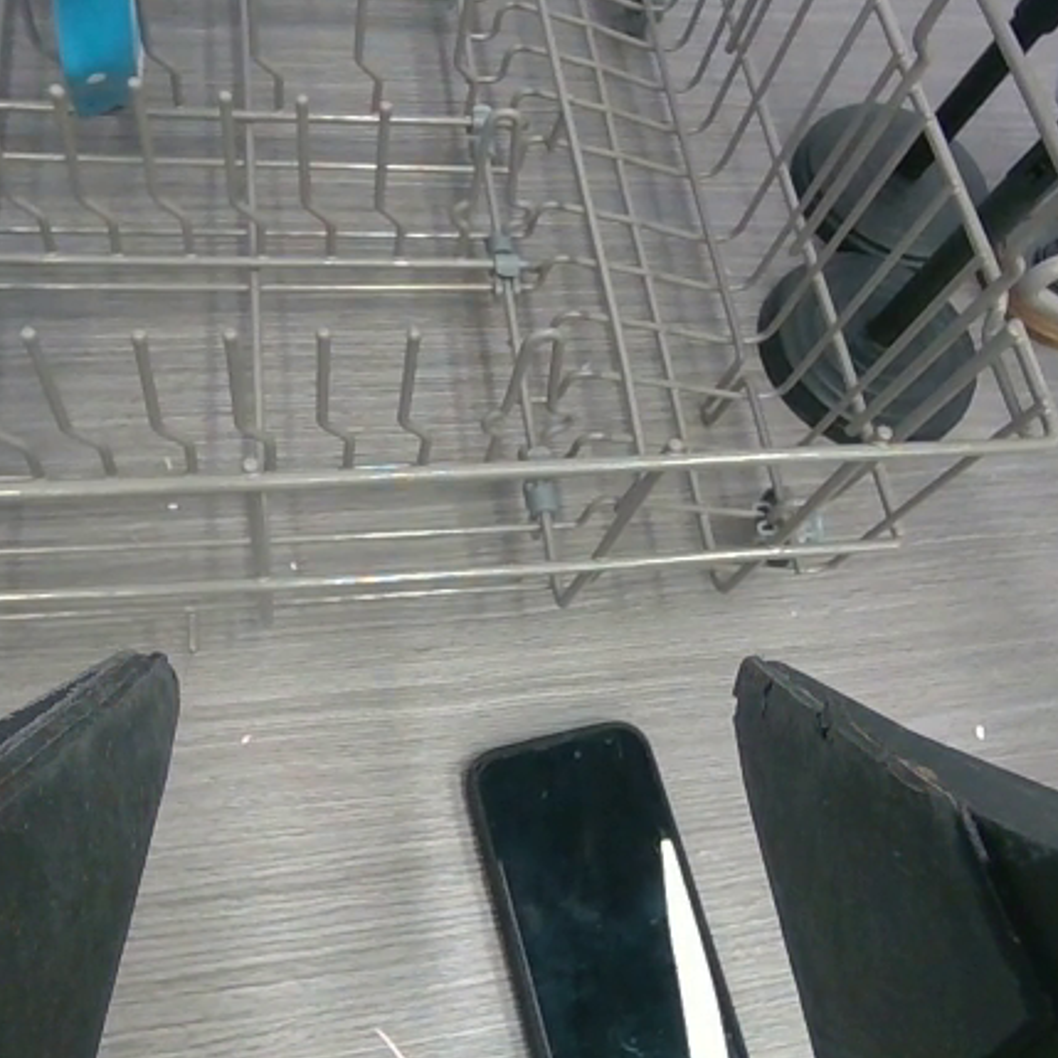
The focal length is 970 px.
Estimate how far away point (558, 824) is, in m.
0.36
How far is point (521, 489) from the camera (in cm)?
42.6
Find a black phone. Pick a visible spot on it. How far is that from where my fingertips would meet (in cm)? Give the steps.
Where the fingertips would meet: pixel (454, 674), depth ≈ 14.9 cm
Black phone: pixel (630, 1019), depth ≈ 34.3 cm
Ahead = object depth - fingertip depth = 34.3 - 14.9 = 19.4 cm
Right of the fingertips ≈ 5.8 cm
Down from the fingertips ≈ 14.7 cm
Distance = √(ahead² + right² + down²) = √(19.4² + 5.8² + 14.7²) = 25.0 cm
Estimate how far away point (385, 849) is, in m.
0.36
